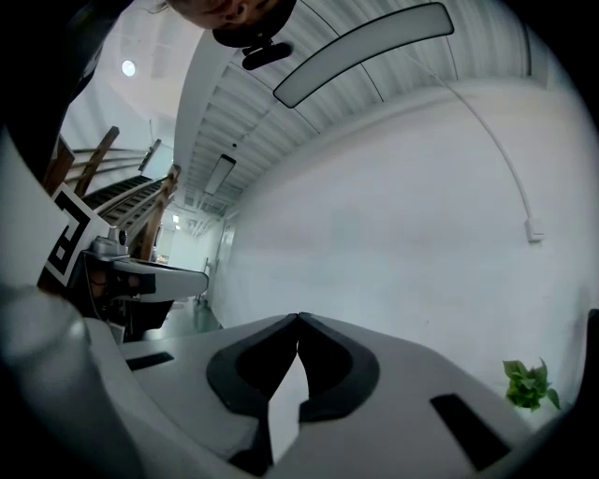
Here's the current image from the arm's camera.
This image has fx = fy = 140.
From the look of it, pixel (x=193, y=317) is 1.91 meters from the camera.
Pixel (x=331, y=238) is at a depth of 0.90 meters.
Of the pair pixel (x=341, y=140) and pixel (x=349, y=268), the one farther out is pixel (x=341, y=140).
Pixel (x=181, y=214) is at a depth of 3.59 meters.
